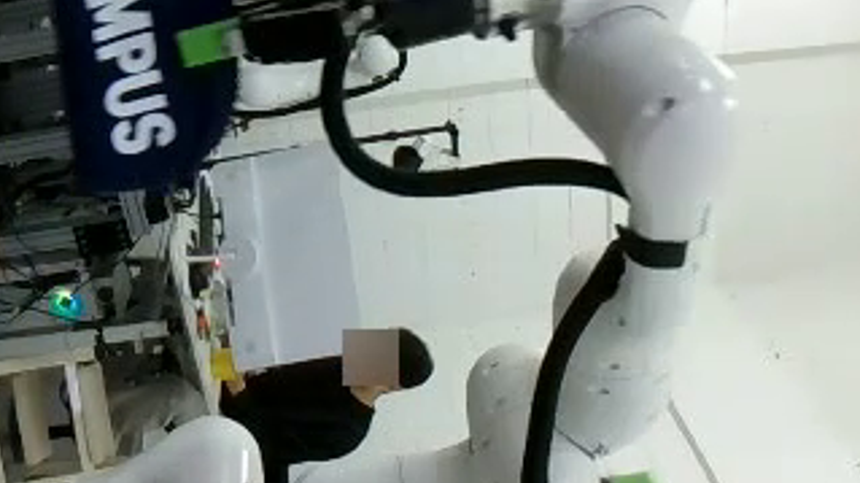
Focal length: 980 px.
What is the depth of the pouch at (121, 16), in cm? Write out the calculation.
Actual size ≈ 10.4 cm
Endpoints: (54, 21), (232, 8)
Size in pixels = √((232 - 54)² + (21 - 8)²) = 178 px
Depth = focal length × actual size / size in pixels = 980 × 10.4 / 178 = 57.3 cm
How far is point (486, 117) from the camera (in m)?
4.304
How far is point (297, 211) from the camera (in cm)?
257.3
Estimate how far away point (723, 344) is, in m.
4.226
